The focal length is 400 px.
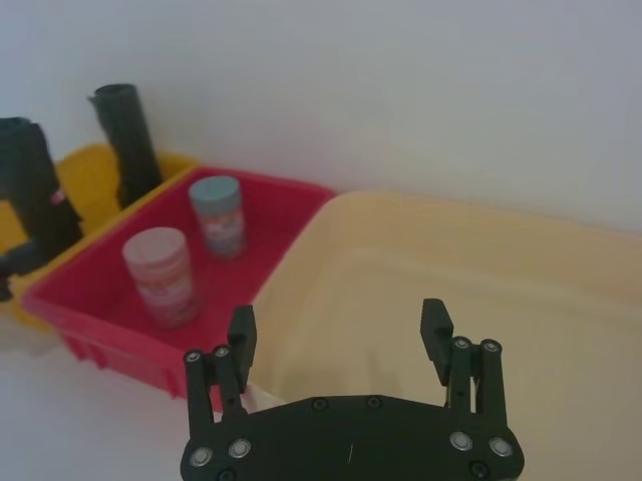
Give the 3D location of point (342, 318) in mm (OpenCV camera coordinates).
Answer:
(19, 74, 376)

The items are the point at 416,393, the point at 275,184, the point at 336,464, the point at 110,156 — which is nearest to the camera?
the point at 336,464

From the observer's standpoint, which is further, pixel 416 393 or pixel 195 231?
pixel 195 231

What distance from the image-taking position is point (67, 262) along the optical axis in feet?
1.094

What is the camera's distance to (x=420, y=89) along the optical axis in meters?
0.348

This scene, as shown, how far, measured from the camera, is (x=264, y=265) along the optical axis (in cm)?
42.9

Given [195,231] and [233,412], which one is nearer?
[233,412]

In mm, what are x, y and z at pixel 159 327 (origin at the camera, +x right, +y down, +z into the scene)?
(-149, 80, 359)

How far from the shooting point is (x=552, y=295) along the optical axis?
0.385 meters

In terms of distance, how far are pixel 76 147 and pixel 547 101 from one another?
0.596m

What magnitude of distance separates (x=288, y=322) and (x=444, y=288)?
0.165m

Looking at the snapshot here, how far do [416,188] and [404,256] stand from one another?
73 mm

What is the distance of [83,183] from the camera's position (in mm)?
523

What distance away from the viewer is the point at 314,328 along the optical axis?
0.366m

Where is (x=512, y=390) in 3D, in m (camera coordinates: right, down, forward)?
(0.150, 0.119, 0.310)

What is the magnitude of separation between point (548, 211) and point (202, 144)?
39.1 cm

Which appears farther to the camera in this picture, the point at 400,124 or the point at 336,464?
the point at 400,124

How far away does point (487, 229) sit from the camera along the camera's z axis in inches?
14.91

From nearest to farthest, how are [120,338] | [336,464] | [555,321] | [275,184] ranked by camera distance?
[336,464], [120,338], [555,321], [275,184]

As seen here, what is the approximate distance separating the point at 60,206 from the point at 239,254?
0.586 feet

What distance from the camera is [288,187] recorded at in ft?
1.414

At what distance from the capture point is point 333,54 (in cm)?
36.3

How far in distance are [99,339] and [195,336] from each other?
3.72 inches
